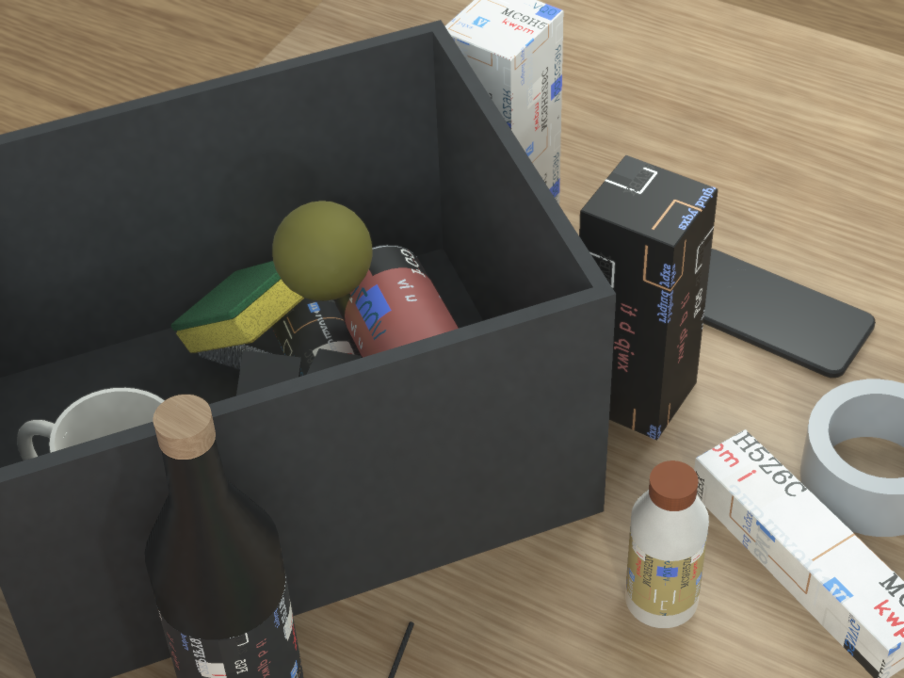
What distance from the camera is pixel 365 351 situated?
1141 mm

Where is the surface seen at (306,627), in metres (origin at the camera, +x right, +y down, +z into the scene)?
(-0.098, 0.194, 1.151)

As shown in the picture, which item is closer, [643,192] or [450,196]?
[643,192]

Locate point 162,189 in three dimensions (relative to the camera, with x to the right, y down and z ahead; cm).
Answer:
(-20.9, -10.8, 124.0)

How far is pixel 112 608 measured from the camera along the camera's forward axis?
1079 millimetres

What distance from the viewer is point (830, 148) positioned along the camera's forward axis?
146.3 cm

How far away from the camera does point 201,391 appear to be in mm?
1293

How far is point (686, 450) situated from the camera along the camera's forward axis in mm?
1244

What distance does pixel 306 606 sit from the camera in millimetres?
1156

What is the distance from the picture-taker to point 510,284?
4.030 ft

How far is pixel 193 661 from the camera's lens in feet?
3.258

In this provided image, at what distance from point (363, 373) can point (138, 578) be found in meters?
0.200

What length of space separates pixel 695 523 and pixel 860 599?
0.413ft

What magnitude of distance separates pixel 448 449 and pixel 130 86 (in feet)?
6.233

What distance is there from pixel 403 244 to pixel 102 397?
1.066 feet

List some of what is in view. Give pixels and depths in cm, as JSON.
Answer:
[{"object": "sponge", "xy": [236, 310], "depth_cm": 117.1}, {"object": "bottle", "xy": [667, 547], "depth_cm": 107.6}]

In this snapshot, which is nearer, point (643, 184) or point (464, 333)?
point (464, 333)

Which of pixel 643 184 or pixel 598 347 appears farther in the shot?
pixel 643 184
